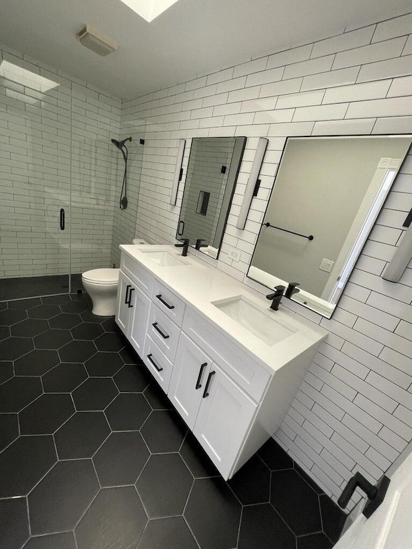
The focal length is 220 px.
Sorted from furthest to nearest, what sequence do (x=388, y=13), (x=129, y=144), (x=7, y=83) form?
(x=129, y=144) → (x=7, y=83) → (x=388, y=13)

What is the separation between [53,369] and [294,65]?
2.59 meters

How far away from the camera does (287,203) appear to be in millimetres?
1360

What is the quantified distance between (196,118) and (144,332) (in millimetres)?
1855

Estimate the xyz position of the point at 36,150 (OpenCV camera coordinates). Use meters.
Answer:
(-1.90, -1.39, 2.44)

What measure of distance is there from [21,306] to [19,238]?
89cm

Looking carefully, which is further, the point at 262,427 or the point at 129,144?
the point at 129,144

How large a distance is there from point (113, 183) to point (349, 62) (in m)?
2.82

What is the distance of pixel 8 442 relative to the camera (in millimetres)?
1199

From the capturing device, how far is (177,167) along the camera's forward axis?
207 cm

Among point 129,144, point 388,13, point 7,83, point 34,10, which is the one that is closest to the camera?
point 388,13

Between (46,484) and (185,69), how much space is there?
289cm

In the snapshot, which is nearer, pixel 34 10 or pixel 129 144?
pixel 34 10

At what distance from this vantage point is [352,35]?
3.46 ft

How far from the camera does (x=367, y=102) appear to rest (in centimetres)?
103

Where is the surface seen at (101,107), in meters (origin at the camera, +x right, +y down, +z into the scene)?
(-1.30, -2.07, 2.71)

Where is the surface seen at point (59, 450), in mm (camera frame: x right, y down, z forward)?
(-814, 977, 1215)

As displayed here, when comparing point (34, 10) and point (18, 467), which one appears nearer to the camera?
point (18, 467)

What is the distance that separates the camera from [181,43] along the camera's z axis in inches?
58.4

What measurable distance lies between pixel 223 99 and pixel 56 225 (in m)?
2.36

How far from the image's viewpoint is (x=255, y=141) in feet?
4.83

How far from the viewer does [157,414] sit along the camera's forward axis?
151 cm

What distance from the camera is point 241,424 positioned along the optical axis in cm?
103
